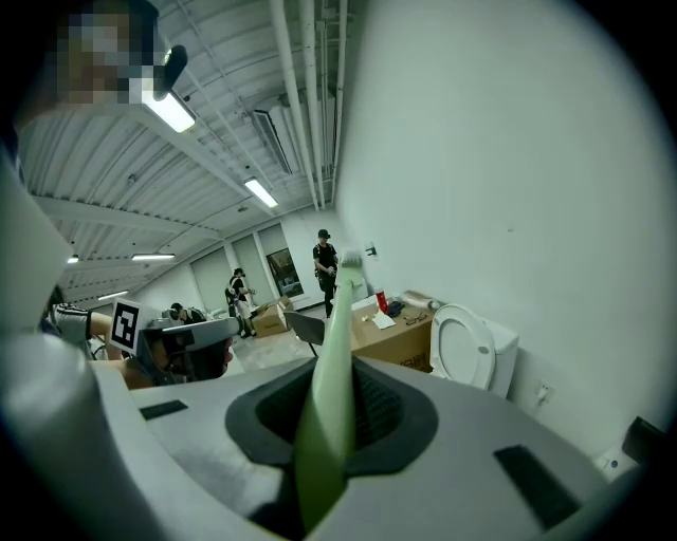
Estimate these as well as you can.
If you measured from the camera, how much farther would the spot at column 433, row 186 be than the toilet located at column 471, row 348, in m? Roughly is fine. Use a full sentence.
The camera's distance to the spot at column 433, row 186 is greater than its distance to the toilet located at column 471, row 348 by 0.24m.
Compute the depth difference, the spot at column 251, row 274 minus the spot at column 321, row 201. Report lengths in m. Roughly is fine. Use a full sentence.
The difference in camera distance, the spot at column 251, row 274 minus the spot at column 321, row 201, is 0.53m.
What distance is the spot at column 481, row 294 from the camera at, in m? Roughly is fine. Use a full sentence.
As far as I can tell, the spot at column 481, row 294 is 0.60m from the camera.
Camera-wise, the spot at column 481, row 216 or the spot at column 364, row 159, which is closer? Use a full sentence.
Of the spot at column 481, row 216 and the spot at column 364, row 159, the camera is closer to the spot at column 481, row 216.
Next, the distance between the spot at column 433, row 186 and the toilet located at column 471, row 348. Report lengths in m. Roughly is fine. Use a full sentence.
distance from the spot at column 433, row 186 to the toilet located at column 471, row 348 is roughly 0.77m
